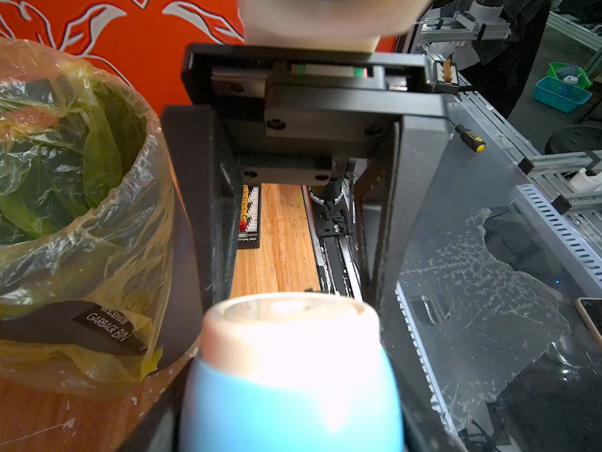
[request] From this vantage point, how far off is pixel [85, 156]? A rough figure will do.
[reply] 0.30 metres.
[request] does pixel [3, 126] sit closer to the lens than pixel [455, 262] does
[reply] Yes.
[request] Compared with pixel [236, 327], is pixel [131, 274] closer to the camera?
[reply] No.
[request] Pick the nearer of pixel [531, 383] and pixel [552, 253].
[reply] Pixel [531, 383].
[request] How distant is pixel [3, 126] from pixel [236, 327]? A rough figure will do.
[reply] 0.36 metres.
